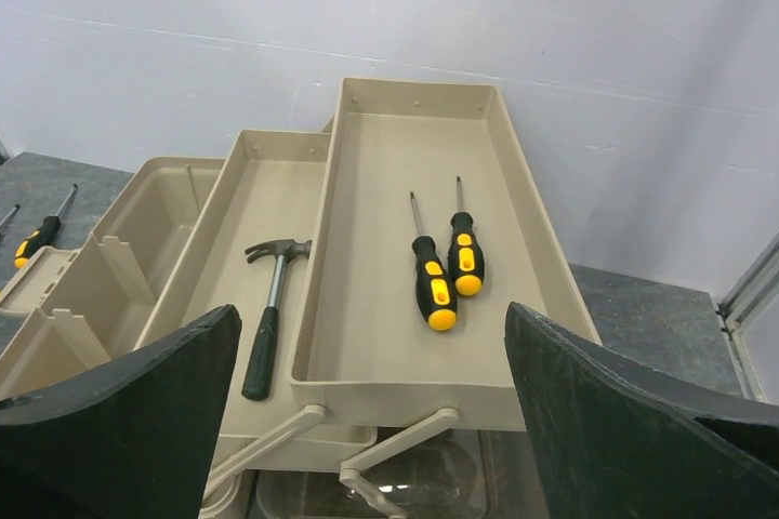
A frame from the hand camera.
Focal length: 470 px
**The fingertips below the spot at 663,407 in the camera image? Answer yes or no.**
No

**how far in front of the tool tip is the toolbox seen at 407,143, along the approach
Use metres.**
0.321 metres

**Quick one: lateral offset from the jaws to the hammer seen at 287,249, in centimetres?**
8.1 centimetres to the left

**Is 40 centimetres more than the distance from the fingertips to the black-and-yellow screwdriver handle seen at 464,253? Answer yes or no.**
Yes

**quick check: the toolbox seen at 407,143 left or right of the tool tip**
Right

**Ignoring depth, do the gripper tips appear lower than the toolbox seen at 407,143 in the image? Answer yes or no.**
Yes

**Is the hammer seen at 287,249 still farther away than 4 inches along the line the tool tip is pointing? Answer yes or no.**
Yes

